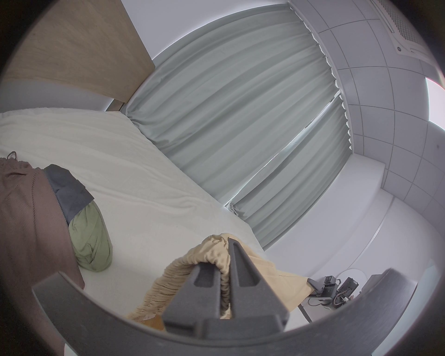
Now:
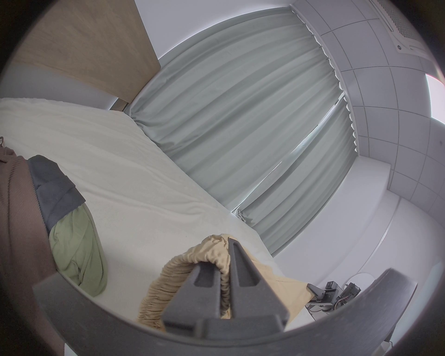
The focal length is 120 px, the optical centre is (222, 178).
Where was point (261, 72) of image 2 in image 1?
[254, 70]
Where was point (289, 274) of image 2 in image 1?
[281, 266]
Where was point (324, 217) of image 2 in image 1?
[316, 213]
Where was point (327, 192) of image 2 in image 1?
[319, 188]
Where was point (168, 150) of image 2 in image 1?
[163, 147]
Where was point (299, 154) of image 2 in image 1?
[291, 150]
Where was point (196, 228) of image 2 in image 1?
[187, 220]
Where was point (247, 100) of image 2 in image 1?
[240, 98]
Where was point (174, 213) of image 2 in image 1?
[167, 207]
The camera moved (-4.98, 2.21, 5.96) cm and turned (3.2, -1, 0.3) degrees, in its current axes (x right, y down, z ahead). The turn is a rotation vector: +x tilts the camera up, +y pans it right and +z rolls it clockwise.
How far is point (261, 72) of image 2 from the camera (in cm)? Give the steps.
In image 1: (254, 70)
Lens distortion: too large to triangulate
Estimated depth ≈ 87.3 cm
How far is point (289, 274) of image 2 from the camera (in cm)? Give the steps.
In image 1: (281, 266)
Lens distortion: too large to triangulate
Estimated depth ≈ 146.4 cm
